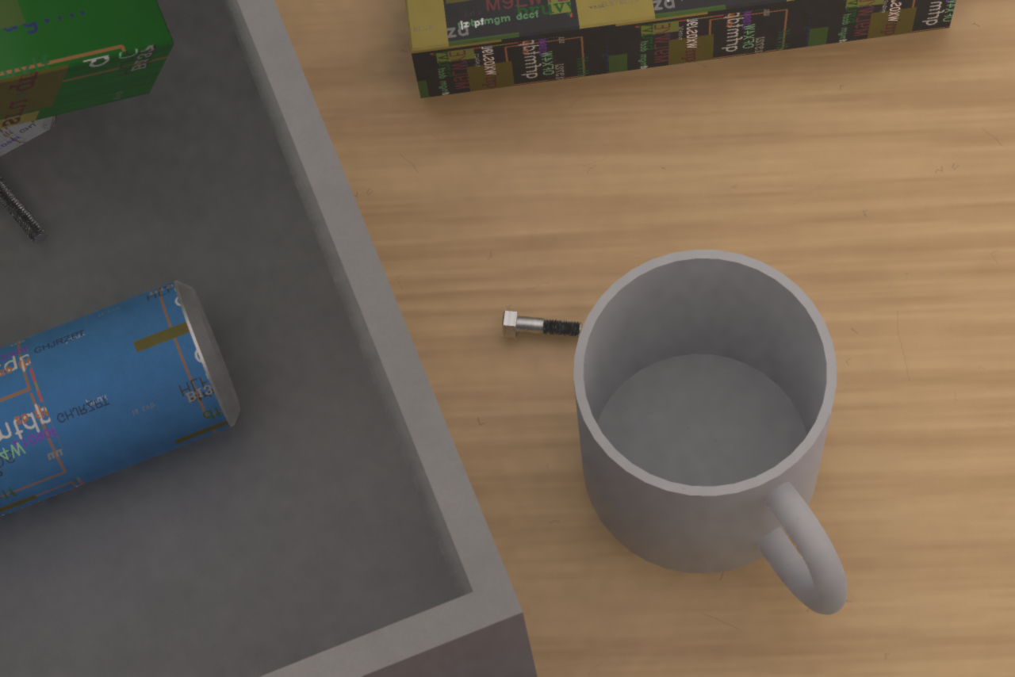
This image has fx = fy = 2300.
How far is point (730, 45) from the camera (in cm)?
83.6
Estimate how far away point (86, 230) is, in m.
0.833
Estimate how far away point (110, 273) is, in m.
0.826
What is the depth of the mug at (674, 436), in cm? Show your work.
Actual size ≈ 7.8 cm
Edges: (579, 441), (827, 429)
Apparent size = sqrt((827 - 579)^2 + (441 - 429)^2) = 248 px
Depth = focal length * actual size / apparent size = 2300 * 7.8 / 248 = 72.3 cm
